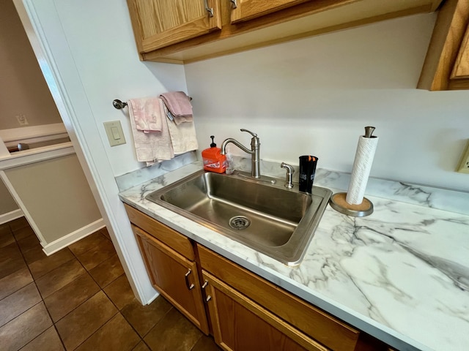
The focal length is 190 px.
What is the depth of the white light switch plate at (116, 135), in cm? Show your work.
Endpoints: (111, 121), (118, 145)
Physical size ≈ 13.6 cm
Size in pixels = √((118 − 111)² + (145 − 121)²) = 25 px
Distance = focal length × physical size / size in pixels = 190 × 13.6 / 25 = 103.4 cm
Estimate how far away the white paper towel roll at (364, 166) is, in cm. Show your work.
Endpoints: (369, 137), (353, 204)
Physical size ≈ 26.7 cm
Size in pixels = √((369 − 353)² + (204 − 137)²) = 69 px
Distance = focal length × physical size / size in pixels = 190 × 26.7 / 69 = 73.5 cm
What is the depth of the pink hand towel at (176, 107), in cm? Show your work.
Endpoints: (177, 91), (177, 124)
Physical size ≈ 20.4 cm
Size in pixels = 124 − 91 = 33 px
Distance = focal length × physical size / size in pixels = 190 × 20.4 / 33 = 117.5 cm
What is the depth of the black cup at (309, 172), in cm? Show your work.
Endpoints: (309, 155), (302, 192)
Physical size ≈ 17.5 cm
Size in pixels = √((309 − 302)² + (192 − 155)²) = 38 px
Distance = focal length × physical size / size in pixels = 190 × 17.5 / 38 = 87.5 cm
